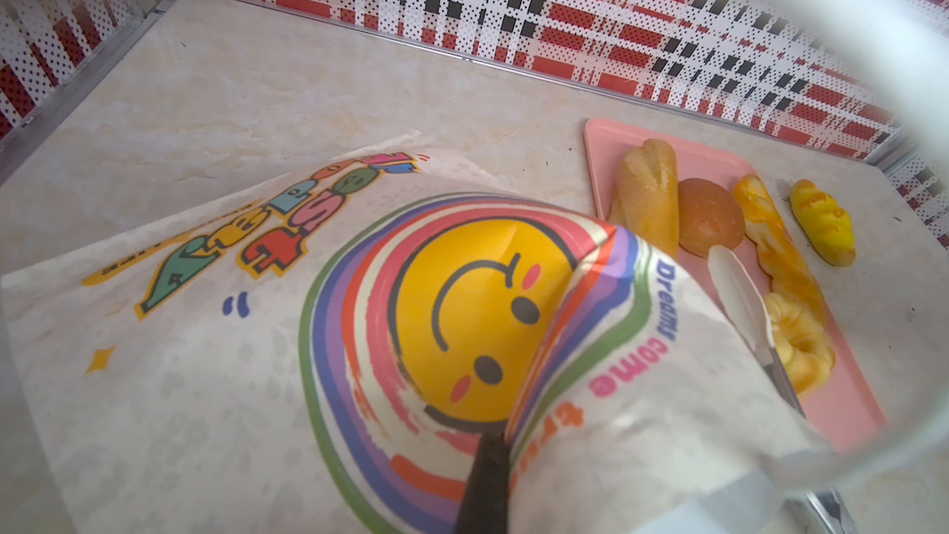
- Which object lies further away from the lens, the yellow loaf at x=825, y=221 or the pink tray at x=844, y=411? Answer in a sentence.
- My answer is the yellow loaf.
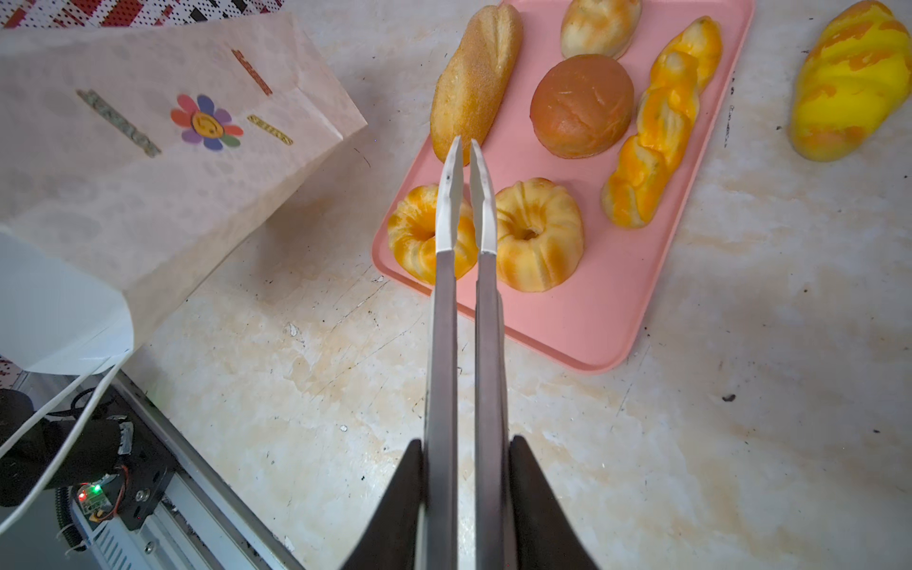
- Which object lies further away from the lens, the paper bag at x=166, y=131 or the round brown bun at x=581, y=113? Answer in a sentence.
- My answer is the round brown bun.
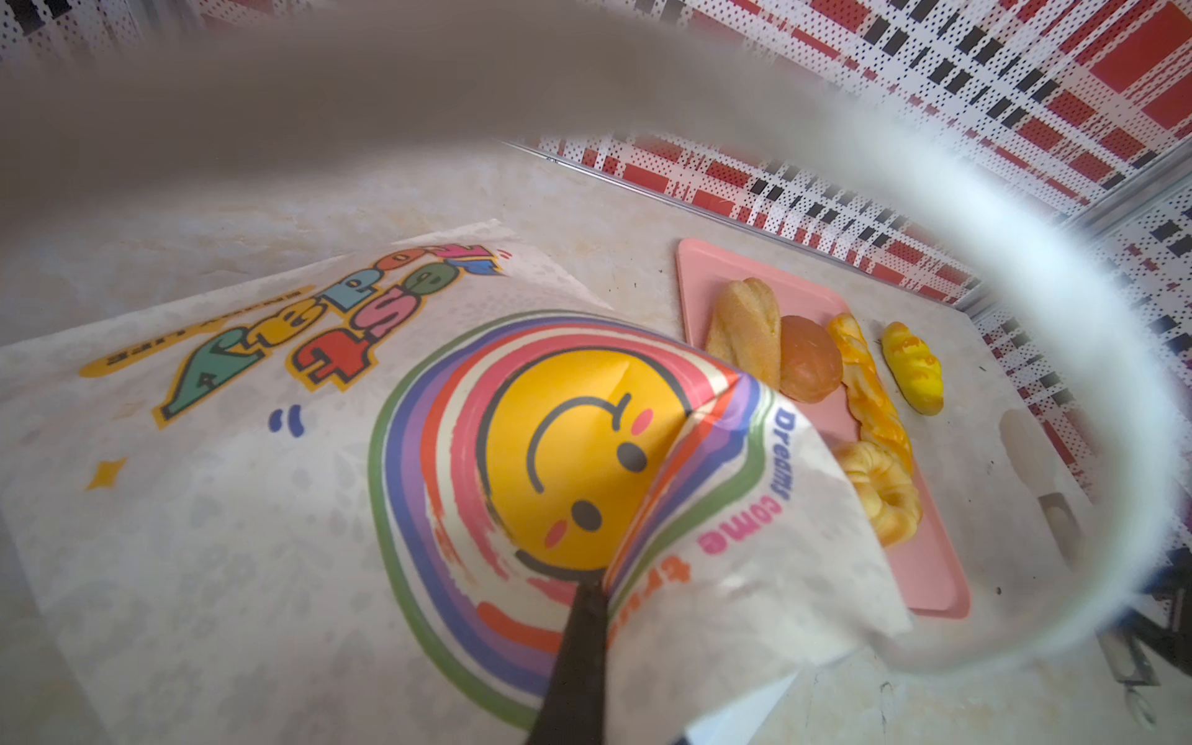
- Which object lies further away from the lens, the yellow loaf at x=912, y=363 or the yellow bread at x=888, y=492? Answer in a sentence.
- My answer is the yellow loaf.
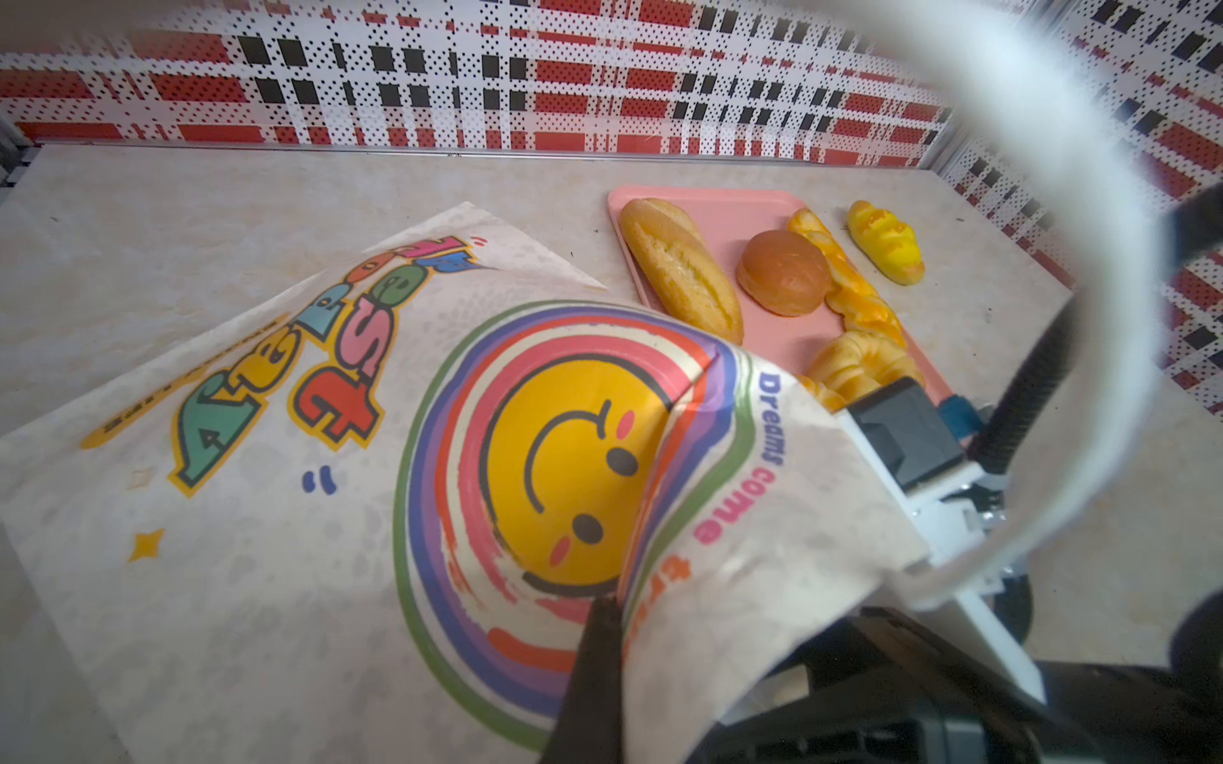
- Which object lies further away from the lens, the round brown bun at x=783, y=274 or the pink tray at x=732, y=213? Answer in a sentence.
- My answer is the pink tray.
